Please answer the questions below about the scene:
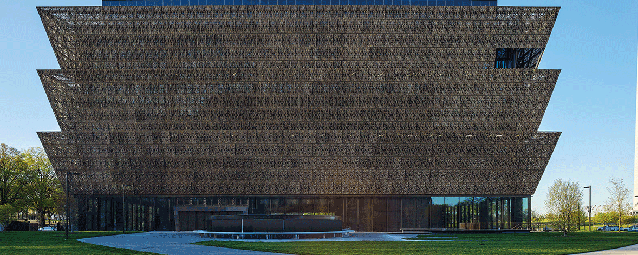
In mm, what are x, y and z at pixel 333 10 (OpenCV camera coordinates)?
(1709, -13825, 68828)

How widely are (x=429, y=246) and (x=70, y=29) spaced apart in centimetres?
5433

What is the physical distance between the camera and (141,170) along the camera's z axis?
73729 mm

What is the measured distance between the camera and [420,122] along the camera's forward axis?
229 feet

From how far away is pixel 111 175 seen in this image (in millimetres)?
74006

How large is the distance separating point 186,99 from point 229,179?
1116cm

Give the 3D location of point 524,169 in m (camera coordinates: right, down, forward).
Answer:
(25.56, 5.26, 71.76)

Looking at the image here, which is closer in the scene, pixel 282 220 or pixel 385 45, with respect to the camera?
pixel 282 220

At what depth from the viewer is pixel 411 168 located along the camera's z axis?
71737mm

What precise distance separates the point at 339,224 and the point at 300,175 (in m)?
23.7

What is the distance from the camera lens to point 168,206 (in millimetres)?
75080

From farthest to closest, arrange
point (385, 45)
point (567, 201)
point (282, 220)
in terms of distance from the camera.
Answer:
point (385, 45), point (567, 201), point (282, 220)

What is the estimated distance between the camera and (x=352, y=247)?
107 feet

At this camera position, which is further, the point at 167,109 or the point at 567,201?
the point at 167,109

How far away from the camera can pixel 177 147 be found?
72527mm

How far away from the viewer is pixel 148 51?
2792 inches

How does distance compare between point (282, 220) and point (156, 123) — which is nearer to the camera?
point (282, 220)

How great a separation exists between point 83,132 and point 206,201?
1692cm

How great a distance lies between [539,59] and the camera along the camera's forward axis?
73594mm

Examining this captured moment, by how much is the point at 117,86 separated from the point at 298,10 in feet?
77.7

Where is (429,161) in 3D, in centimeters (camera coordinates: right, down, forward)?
(1358, 411, 7128)

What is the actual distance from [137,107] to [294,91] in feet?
62.7

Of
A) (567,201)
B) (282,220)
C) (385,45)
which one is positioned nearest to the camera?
(282,220)
